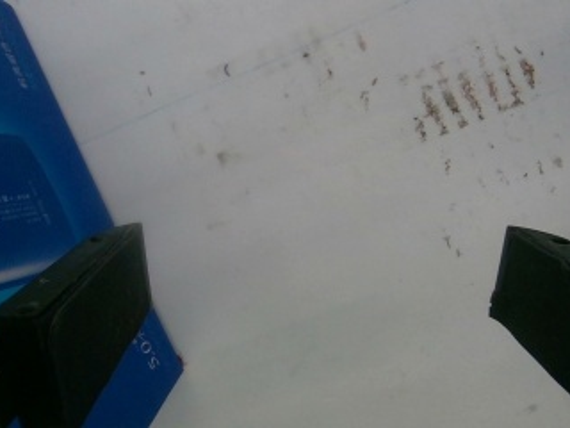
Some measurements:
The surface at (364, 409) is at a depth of 25.3 centimeters.
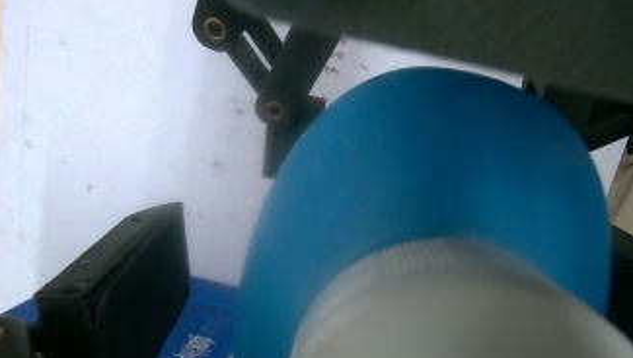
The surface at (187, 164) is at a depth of 34.4 centimeters.
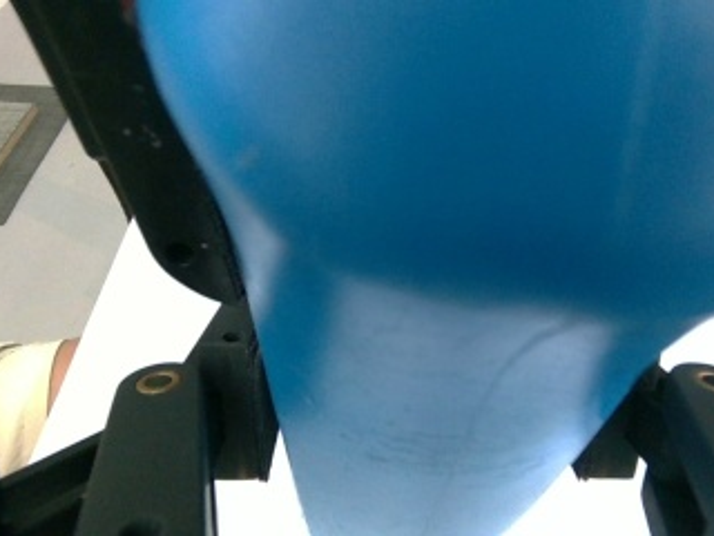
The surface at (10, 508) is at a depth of 6.2 centimeters.
